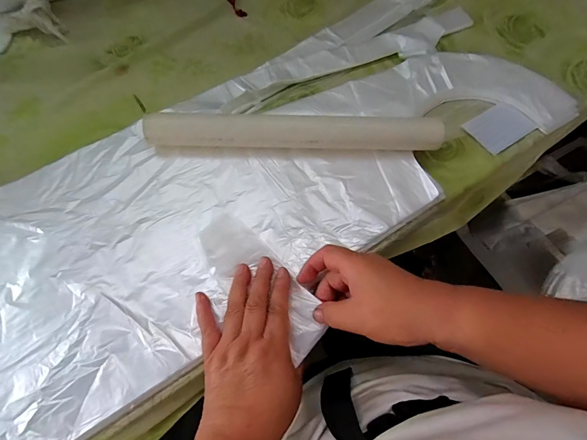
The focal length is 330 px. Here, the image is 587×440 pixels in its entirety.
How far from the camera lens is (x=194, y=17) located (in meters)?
0.521

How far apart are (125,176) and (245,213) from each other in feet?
0.524

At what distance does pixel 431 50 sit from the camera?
0.480m

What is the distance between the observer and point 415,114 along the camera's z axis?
1.461 feet

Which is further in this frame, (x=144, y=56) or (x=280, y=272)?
(x=144, y=56)

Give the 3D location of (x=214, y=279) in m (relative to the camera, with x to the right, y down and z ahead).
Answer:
(-0.087, 0.065, 0.356)

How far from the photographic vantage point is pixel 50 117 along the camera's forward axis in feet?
1.465

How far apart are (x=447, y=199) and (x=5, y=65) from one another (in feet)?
2.143

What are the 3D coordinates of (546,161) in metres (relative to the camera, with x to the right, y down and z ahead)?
(0.656, -0.152, 0.844)

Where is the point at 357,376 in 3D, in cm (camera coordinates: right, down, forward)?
(7.3, 17.6, 36.7)

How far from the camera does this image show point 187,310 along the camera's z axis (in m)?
0.347

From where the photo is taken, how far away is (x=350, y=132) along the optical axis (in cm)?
40.6

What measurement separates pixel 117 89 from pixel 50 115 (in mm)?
93

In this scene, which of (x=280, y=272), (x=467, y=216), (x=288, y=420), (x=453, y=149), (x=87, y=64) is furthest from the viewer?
(x=467, y=216)

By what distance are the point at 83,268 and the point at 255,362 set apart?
221mm

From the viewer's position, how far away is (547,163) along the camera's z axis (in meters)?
0.844

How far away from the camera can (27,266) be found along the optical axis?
359 millimetres

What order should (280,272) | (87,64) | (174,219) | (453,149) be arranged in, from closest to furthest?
1. (280,272)
2. (174,219)
3. (453,149)
4. (87,64)

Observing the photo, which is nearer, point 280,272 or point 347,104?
point 280,272

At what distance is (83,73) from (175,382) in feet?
1.464

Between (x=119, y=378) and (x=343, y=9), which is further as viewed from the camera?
(x=343, y=9)

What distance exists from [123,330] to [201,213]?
0.483 ft

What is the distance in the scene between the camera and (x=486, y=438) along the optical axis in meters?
0.197
